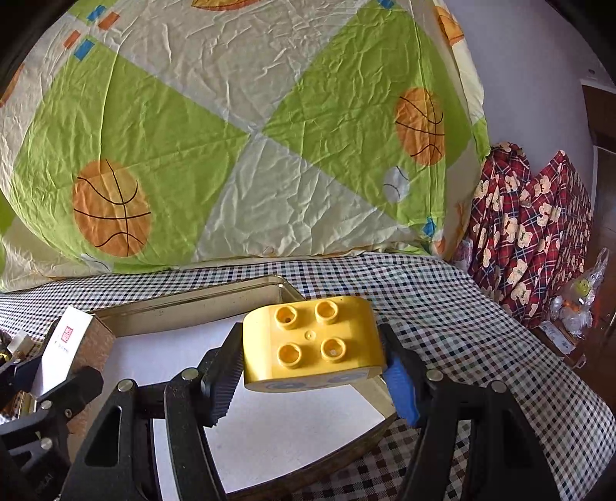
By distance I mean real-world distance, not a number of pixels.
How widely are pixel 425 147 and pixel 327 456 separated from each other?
479 mm

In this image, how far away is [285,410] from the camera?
0.513ft

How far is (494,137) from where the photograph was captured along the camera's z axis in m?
0.443

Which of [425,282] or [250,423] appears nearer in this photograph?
[250,423]

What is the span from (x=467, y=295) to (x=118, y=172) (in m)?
0.582

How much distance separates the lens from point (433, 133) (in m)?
0.368

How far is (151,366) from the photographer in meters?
0.177

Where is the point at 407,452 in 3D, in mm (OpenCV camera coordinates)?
(72, 139, 124)

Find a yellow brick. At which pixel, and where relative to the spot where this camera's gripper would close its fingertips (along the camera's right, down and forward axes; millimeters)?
[312,342], offset (0, -8, -44)

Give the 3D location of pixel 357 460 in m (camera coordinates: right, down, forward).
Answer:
(0.033, 0.138, 0.124)

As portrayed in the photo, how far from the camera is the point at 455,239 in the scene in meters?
0.542

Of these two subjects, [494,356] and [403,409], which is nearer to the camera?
[403,409]

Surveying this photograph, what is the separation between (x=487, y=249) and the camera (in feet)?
1.542

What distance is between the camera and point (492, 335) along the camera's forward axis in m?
0.230

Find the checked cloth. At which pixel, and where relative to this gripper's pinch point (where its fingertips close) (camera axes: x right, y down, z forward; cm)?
(442, 308), offset (18.9, 2.5, 16.9)

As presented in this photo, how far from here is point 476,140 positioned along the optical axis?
17.36 inches

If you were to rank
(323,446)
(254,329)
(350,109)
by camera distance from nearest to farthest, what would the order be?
(254,329), (323,446), (350,109)

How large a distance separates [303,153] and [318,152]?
0.024 metres

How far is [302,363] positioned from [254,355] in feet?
0.067
